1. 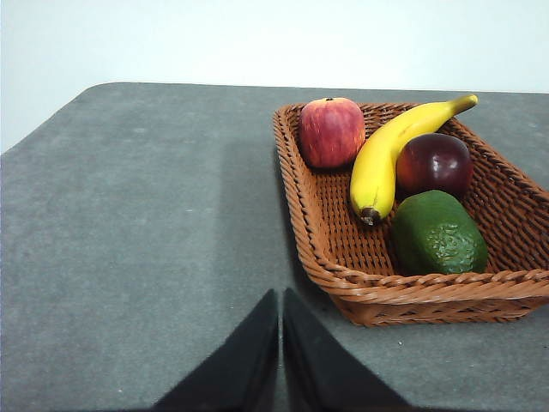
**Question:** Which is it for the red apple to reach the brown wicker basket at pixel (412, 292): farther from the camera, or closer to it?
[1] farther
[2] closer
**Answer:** 2

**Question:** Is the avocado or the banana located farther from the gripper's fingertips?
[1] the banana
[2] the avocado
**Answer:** 1

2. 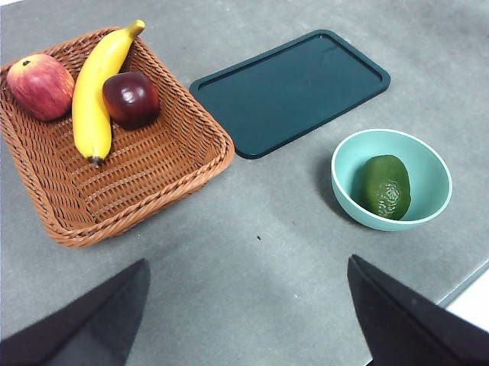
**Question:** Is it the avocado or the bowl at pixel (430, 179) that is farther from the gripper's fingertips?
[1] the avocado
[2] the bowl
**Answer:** 2

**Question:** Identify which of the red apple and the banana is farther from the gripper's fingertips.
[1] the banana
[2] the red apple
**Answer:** 2

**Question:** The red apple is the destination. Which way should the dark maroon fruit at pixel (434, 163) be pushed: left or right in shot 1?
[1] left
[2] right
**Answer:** 1

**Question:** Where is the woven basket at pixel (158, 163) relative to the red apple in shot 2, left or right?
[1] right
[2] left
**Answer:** 1

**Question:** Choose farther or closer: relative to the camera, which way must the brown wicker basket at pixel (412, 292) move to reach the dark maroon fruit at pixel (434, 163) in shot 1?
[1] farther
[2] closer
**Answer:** 1

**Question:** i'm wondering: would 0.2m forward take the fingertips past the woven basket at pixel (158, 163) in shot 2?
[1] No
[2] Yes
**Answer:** 1

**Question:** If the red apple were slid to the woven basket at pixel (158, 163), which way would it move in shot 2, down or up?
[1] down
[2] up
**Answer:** 1

